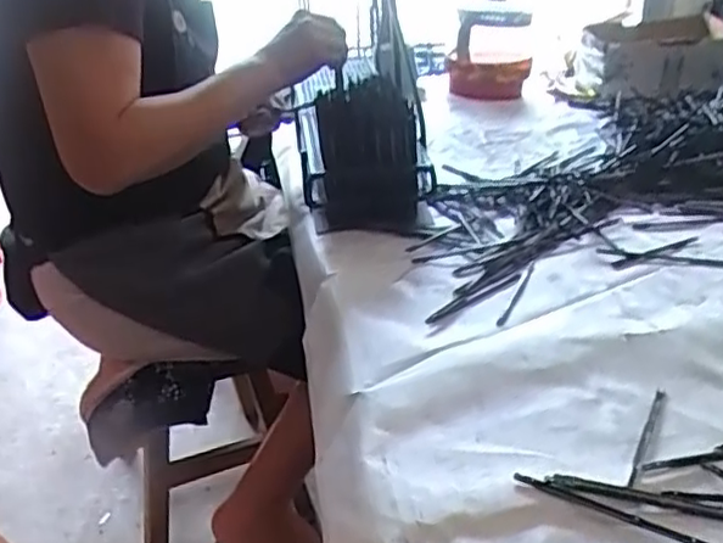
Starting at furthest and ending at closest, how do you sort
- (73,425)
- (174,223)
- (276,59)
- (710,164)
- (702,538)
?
(73,425)
(710,164)
(174,223)
(276,59)
(702,538)

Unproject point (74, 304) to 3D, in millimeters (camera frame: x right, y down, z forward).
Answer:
(-345, 40, 910)

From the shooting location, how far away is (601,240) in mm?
830

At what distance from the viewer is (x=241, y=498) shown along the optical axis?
3.562ft

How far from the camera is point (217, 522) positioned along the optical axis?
1077 millimetres

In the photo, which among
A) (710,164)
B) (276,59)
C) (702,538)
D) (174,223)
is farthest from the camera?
(710,164)

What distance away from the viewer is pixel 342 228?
896 millimetres

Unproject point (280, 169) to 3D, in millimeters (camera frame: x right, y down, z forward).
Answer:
(-135, -169, 1259)

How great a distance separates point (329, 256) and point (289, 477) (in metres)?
0.37

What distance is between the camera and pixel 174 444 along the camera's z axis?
1.36 metres

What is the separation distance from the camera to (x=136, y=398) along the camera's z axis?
3.090 feet

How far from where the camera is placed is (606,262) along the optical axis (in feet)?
2.60

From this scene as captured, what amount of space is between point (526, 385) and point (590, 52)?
0.99 m

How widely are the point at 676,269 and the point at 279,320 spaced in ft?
1.56

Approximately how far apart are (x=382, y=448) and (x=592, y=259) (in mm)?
370

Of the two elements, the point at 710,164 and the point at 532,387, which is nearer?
the point at 532,387

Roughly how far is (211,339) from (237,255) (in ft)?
0.36

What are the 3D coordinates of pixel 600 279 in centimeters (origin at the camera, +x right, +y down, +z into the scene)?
(24.3, 0.8, 76.8)

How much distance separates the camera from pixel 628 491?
1.622 ft

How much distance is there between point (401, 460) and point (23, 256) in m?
0.59

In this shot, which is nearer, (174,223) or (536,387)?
(536,387)

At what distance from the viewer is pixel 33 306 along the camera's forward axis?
0.97 meters

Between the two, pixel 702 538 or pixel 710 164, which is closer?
pixel 702 538
